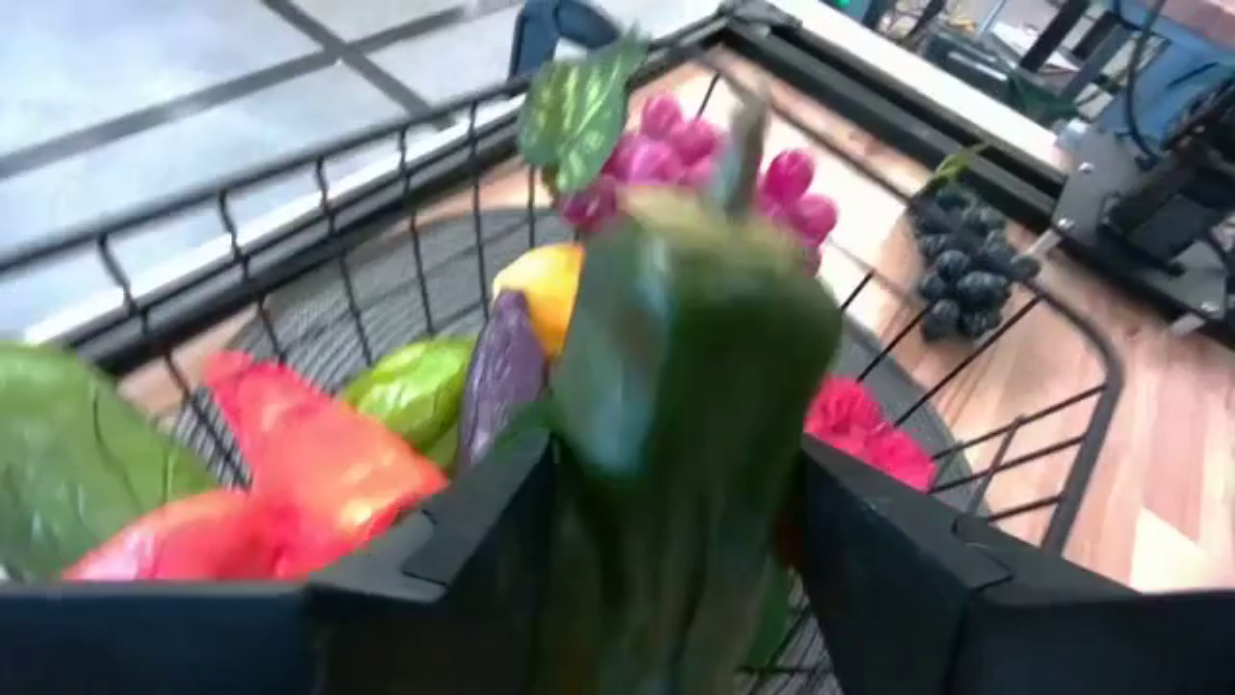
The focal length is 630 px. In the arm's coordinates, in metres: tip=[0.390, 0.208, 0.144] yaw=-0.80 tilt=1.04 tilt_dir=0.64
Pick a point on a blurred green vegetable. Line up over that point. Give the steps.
Blurred green vegetable: at (687, 367)
Spot straight below the gripper: (679, 463)
Offset right in the picture ~ -0.008 m
Offset up in the picture ~ -0.004 m
Picture right, in the arm's axes = (cos(yaw), sin(yaw)) = (cos(-0.80), sin(-0.80)) = (0.697, -0.717)
Picture up, in the arm's axes = (-sin(yaw), cos(yaw)) = (0.717, 0.697)
Move = offset right * picture right + offset up * picture up = -0.008 * (0.697, -0.717) + (-0.004) * (0.717, 0.697) = (-0.008, 0.003) m
New position = tip + move = (0.390, 0.208) + (-0.008, 0.003) = (0.382, 0.211) m
Length of the move = sqrt((-0.008)**2 + 0.003**2) = 0.009 m
Lined up before the move (within 0.02 m)? 0.009 < 0.02, so yes
